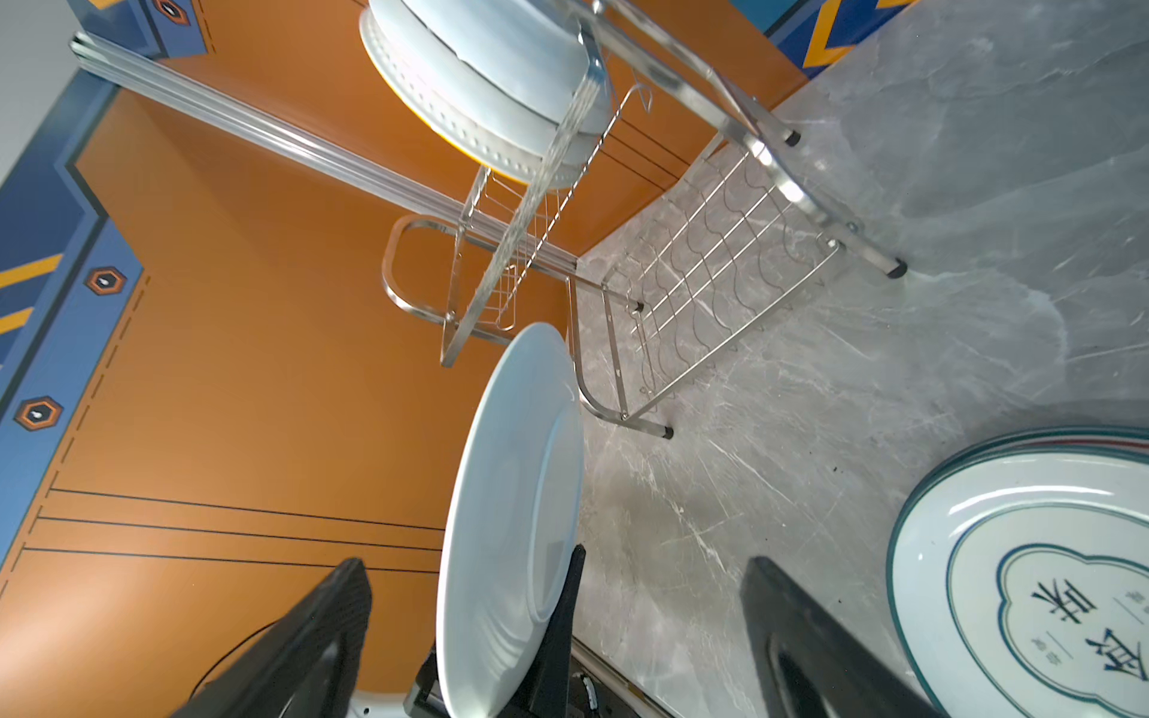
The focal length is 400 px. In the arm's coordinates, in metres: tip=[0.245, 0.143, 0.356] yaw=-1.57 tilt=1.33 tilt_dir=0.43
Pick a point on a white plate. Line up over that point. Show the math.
White plate: pixel (508, 544)
Going straight down, the gripper lands at: (1042, 618)
Offset right in the image: about -0.073 m
Offset up in the image: about 0.021 m
Image right, in the arm's axes = (cos(yaw), sin(yaw)) = (cos(-1.57), sin(-1.57)) = (0.001, -1.000)
Image up, in the arm's axes = (-sin(yaw), cos(yaw)) = (1.000, 0.001)
Move = offset right * image right + offset up * image up = -0.073 * (0.001, -1.000) + 0.021 * (1.000, 0.001) = (0.021, 0.073) m
Goal = tip + move = (0.245, 0.143) + (0.021, 0.073) = (0.266, 0.216) m
Length of the move = sqrt(0.021^2 + 0.073^2) = 0.076 m
Lined up to begin with (within 0.02 m)? 0.076 >= 0.02, so no
